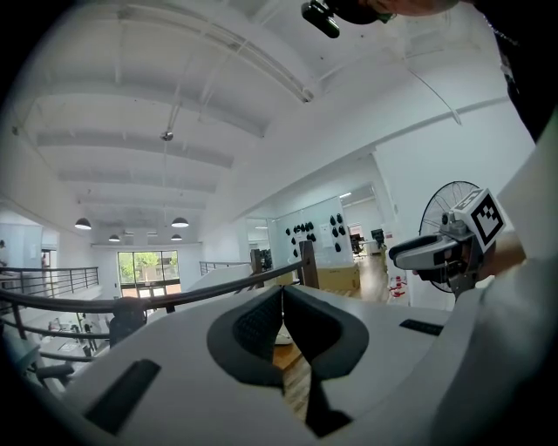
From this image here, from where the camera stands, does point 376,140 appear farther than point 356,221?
No

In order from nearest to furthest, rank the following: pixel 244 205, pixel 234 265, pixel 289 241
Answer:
pixel 244 205
pixel 234 265
pixel 289 241

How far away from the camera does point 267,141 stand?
2.360 m

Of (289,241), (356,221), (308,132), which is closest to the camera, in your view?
(308,132)

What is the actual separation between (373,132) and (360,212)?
18.210ft

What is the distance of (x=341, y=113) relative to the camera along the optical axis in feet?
4.353

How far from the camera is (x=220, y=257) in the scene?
4501mm

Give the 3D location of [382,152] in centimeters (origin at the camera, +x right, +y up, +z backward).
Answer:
(109.7, 75.1, -110.4)

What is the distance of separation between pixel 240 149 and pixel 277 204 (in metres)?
2.367

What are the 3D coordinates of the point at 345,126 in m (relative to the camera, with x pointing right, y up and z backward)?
(0.805, 1.169, -1.309)

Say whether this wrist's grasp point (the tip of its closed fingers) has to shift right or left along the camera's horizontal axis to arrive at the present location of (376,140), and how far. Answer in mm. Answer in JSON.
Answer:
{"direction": "right", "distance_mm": 1016}

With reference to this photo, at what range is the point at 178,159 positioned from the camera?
2677 mm

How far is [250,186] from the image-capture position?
2.690 m

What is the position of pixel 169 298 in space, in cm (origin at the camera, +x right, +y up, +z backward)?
(-71.6, -49.8, -63.3)

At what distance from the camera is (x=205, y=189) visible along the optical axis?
4114mm

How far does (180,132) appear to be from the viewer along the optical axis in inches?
79.09

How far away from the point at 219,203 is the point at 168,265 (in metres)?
4.112

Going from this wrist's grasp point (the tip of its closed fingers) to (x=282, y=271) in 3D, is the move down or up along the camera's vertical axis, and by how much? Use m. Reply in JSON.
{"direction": "down", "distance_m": 0.483}

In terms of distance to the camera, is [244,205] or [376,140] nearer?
[376,140]

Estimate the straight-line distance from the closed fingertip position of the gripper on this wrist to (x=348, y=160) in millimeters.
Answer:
1786

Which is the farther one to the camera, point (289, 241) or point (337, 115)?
point (289, 241)

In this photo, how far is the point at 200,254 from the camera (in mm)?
5606

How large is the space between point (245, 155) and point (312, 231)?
2747 millimetres

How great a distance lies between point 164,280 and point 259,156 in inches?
259.19

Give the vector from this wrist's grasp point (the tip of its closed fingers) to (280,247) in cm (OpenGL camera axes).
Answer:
(0.4, -87.0, -449.0)

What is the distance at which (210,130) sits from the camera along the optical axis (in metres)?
2.203

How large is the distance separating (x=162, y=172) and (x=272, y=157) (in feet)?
10.467
